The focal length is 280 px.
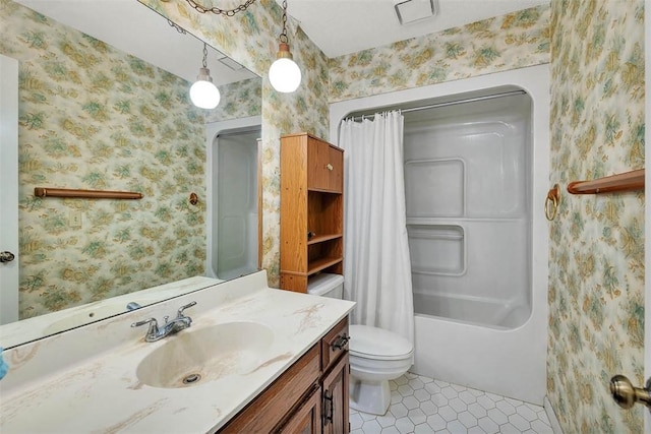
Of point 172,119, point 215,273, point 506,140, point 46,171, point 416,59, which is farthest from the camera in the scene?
point 506,140

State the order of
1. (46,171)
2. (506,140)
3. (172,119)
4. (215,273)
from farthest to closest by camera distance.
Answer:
1. (506,140)
2. (215,273)
3. (172,119)
4. (46,171)

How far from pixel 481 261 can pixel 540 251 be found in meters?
0.85

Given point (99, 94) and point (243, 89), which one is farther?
point (243, 89)

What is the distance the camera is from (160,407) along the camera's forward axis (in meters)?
0.58

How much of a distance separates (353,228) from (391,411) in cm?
120

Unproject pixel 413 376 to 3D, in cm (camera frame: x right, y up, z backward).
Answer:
(63, -114, -198)

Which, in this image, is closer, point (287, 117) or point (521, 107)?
point (287, 117)

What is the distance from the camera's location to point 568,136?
1303mm

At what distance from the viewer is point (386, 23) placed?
1.80 metres

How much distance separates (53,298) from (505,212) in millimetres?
2803

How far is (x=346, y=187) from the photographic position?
7.19 ft

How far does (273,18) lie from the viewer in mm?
1633

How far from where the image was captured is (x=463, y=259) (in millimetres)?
2543

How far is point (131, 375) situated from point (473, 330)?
1.85 meters

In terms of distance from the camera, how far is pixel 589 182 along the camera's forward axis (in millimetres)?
897

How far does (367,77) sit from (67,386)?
89.3 inches

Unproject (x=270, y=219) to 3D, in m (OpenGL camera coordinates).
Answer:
(-0.32, -0.01, -1.60)

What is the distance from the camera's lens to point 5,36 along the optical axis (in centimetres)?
67

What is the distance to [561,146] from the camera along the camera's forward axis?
1.40 metres

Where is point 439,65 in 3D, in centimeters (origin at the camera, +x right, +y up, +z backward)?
(78, 103, -189)

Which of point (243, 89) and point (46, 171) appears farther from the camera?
point (243, 89)

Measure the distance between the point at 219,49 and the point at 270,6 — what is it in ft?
1.88
